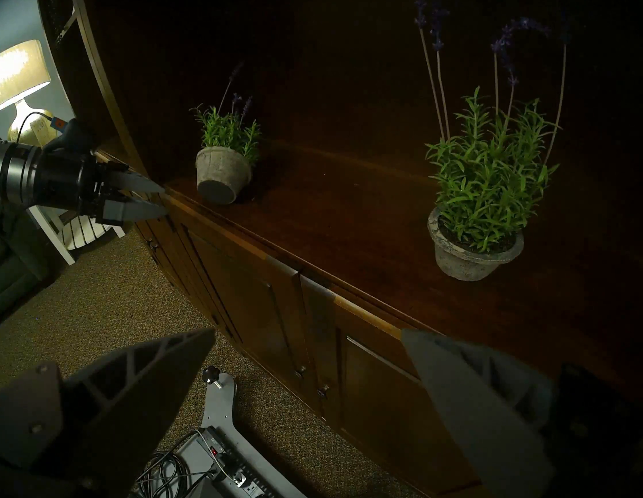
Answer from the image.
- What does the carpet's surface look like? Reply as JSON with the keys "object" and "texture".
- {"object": "carpet", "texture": "speckled"}
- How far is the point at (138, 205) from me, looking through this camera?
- 31.7 cm
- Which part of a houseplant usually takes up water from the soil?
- The roots
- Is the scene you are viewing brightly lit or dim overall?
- Dim overall
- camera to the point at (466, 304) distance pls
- 29.5 cm
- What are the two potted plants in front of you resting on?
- They are resting on the dark wooden surface of the cabinet.
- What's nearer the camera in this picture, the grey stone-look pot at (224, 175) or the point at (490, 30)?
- The point at (490, 30)
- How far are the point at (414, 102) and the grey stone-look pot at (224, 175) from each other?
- 32.3 cm
